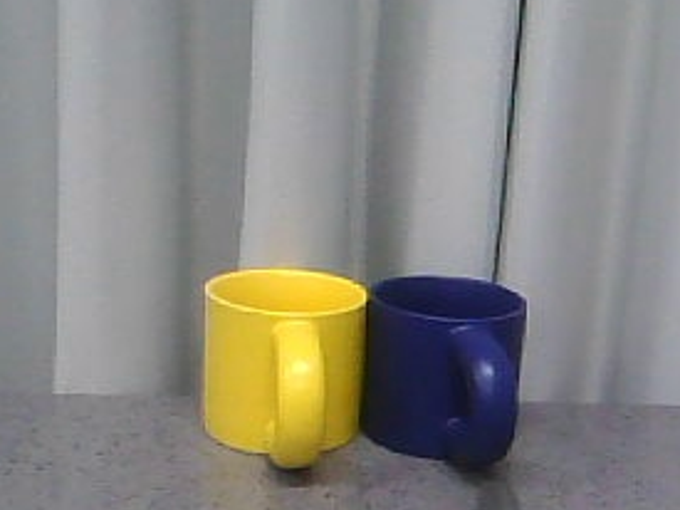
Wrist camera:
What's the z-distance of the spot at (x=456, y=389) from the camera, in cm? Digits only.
62.9
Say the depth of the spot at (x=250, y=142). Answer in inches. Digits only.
27.5
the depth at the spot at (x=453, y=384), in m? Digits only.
0.629
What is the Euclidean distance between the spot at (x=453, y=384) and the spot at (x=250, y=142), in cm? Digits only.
18.4
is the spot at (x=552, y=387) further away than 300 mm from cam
Yes
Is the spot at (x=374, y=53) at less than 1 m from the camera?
Yes
